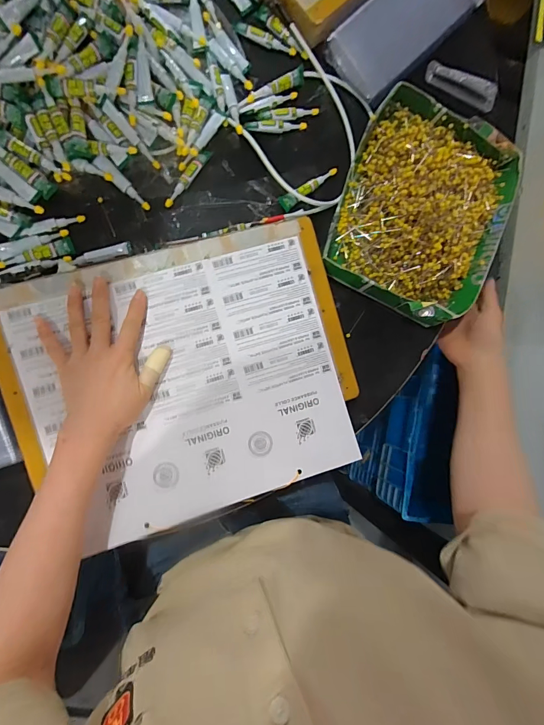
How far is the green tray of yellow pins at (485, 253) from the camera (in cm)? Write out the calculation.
Edges: (481, 119), (386, 307)
Actual span ~ 26.9 cm
Apparent span = sqrt((481 - 386)**2 + (307 - 119)**2) = 211 px
Focal length ~ 360 px
Distance = focal length * actual span / apparent span = 360 * 26.9 / 211 = 45.9 cm
